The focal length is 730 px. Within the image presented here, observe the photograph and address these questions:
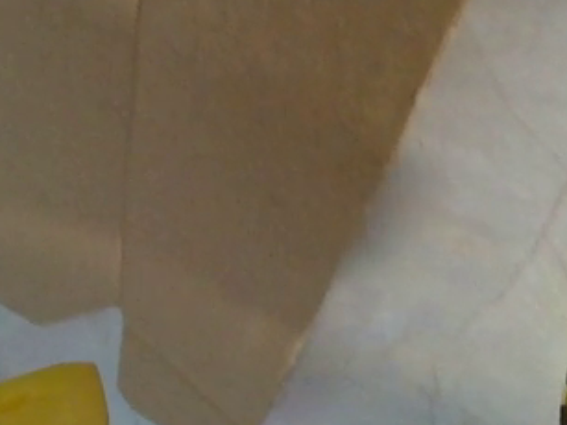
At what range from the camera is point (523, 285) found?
9.8cm

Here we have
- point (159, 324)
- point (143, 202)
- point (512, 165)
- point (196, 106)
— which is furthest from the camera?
point (159, 324)

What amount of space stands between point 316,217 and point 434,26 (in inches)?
1.59

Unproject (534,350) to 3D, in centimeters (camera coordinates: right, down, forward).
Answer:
(3.6, 2.0, 10.6)

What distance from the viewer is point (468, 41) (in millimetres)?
76

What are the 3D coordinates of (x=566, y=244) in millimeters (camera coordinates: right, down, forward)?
(35, 4, 89)

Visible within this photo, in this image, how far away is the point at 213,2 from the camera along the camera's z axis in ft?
0.295

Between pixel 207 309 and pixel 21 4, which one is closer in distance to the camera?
pixel 21 4

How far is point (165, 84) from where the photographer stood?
0.347 ft

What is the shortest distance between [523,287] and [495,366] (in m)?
0.020

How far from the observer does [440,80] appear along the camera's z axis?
0.082 m

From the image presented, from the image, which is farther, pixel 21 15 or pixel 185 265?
pixel 185 265

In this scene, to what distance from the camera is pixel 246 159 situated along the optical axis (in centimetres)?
10.8

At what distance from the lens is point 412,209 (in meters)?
0.099

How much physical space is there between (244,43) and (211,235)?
0.044 m

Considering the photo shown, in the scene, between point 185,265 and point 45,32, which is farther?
point 185,265

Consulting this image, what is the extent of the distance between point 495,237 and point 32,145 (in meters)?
0.087

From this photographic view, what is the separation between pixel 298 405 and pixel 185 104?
0.077m

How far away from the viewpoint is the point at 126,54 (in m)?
0.105

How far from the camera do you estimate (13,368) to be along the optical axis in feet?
0.773

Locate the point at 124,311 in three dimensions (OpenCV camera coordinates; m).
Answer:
(-0.035, 0.021, 0.166)

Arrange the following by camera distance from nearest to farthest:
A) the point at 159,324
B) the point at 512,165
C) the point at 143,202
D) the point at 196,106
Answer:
1. the point at 512,165
2. the point at 196,106
3. the point at 143,202
4. the point at 159,324
